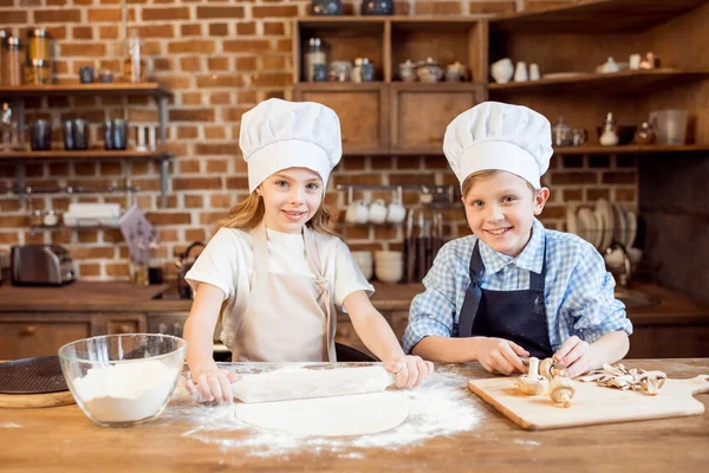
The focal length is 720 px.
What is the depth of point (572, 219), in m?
3.090
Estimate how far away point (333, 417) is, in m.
1.099
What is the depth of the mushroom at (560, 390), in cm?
111.2
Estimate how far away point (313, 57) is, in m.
2.932
